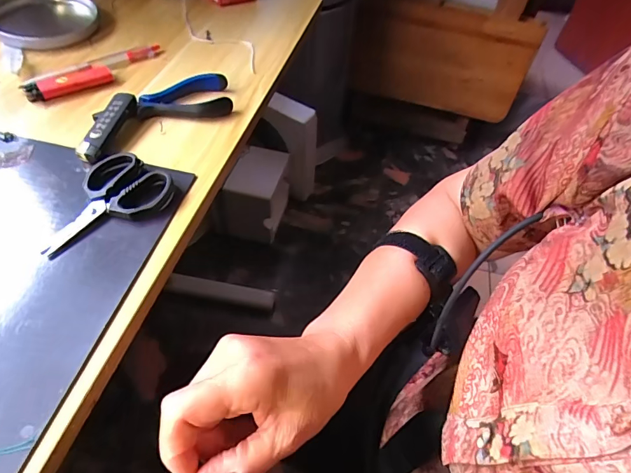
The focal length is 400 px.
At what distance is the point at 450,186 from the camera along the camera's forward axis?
398mm

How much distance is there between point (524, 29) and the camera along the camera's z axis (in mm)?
1406

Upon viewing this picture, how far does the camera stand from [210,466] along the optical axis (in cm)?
22.0

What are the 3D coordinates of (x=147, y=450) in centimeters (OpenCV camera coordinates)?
(-38.6, 49.3, 92.5)

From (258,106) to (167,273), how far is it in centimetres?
21.2

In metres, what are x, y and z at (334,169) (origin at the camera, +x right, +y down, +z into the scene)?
(0.078, -0.271, 1.622)

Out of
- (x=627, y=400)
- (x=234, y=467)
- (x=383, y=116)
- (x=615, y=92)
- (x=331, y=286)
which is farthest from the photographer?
(x=383, y=116)

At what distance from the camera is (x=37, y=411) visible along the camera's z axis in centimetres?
21.4

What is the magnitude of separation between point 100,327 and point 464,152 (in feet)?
5.794

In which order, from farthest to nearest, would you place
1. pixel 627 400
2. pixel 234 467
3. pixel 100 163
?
pixel 100 163
pixel 234 467
pixel 627 400

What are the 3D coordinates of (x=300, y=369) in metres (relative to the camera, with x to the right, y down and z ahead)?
(-0.009, 0.080, 0.241)

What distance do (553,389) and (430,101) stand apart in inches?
61.57

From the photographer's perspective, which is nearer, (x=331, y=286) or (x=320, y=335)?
(x=320, y=335)

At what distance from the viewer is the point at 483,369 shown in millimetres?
287

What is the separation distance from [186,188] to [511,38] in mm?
1517

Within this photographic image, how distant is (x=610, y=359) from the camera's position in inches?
8.16

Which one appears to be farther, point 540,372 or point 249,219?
point 249,219

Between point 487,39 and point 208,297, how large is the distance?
4.284ft

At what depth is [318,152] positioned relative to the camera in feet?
5.447

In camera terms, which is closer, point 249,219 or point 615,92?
point 615,92

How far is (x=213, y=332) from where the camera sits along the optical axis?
106.9 centimetres

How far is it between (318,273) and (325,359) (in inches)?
39.97

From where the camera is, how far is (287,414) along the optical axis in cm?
23.8
